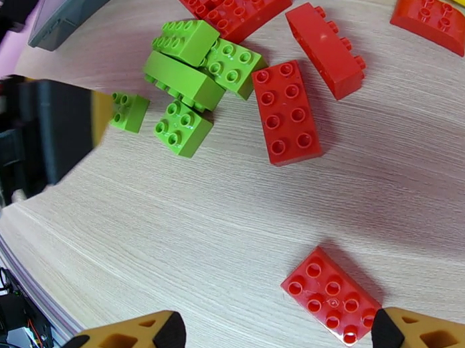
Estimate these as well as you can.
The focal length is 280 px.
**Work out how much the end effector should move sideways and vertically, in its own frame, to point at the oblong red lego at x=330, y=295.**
The in-plane displacement from the gripper axis to the oblong red lego at x=330, y=295 amounts to 3.1 cm to the right and 4.3 cm down.

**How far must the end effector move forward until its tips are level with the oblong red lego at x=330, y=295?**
The along-axis distance from the fingertips to the oblong red lego at x=330, y=295 works out to 5.1 cm.

